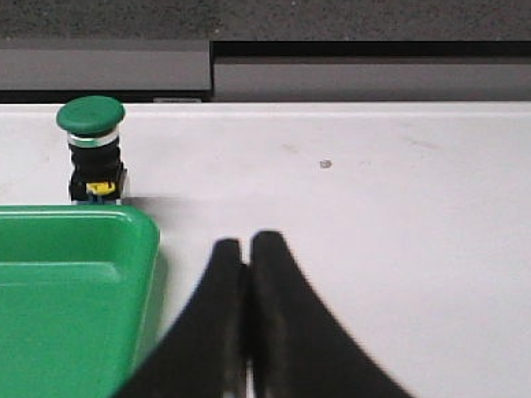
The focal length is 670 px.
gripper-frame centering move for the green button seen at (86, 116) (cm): left: 9, then down: 7
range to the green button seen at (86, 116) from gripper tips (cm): 28
